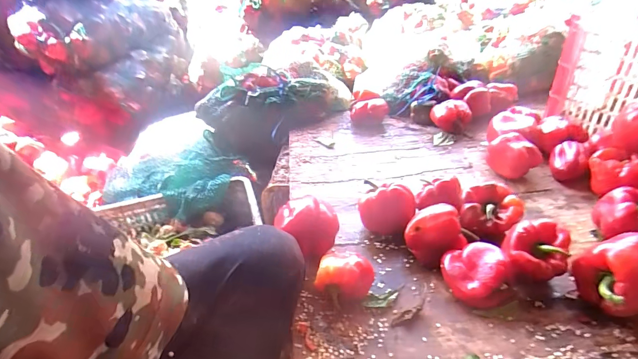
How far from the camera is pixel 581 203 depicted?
0.728 metres

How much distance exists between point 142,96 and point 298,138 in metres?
0.972

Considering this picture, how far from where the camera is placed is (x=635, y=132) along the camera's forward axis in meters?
0.698

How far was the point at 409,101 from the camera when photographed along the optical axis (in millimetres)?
1109

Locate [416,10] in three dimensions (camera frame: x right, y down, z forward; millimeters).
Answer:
(380, -658, 1442)

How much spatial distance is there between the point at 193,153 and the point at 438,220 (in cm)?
75.4

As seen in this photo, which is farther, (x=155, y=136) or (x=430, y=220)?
(x=155, y=136)

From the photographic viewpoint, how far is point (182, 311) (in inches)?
11.45

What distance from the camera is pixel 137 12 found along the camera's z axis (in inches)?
66.02

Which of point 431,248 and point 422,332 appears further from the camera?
point 431,248

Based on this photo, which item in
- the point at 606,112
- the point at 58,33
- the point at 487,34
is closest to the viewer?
the point at 606,112

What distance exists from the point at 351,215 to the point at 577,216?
42.2 cm

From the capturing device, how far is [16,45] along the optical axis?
57.34 inches

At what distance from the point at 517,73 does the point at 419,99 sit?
1.319 feet

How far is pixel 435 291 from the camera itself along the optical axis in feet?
1.847

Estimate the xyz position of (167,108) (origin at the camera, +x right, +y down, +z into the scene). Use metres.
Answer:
(-0.686, -0.321, 1.678)

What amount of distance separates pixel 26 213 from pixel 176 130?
151.3 centimetres

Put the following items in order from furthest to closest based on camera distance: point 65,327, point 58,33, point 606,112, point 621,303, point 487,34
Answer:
point 58,33
point 487,34
point 606,112
point 621,303
point 65,327

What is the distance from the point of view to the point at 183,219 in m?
0.925

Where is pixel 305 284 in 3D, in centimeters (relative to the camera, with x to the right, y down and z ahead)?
(-2.1, 16.6, 58.8)

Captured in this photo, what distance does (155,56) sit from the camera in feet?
5.882

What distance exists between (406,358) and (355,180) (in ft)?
1.325

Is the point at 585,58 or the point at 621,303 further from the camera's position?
the point at 585,58
